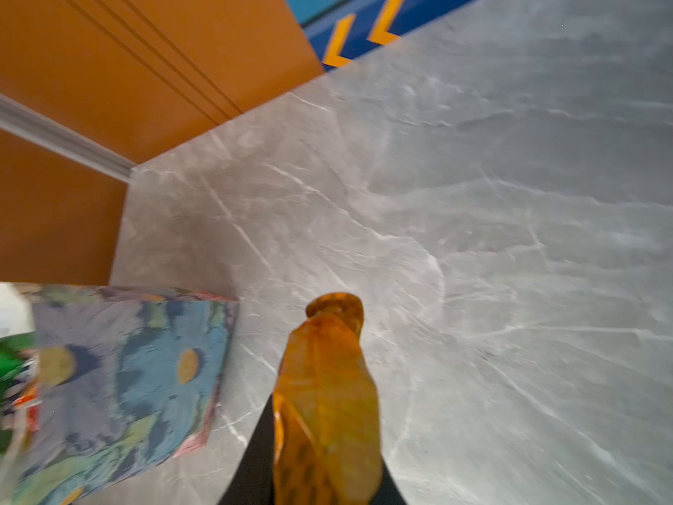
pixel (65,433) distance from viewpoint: 0.201 meters
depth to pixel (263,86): 0.539 meters
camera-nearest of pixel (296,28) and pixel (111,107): pixel (296,28)
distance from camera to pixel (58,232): 0.599 meters
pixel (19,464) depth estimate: 0.178 meters
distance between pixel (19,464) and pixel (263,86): 0.574 meters
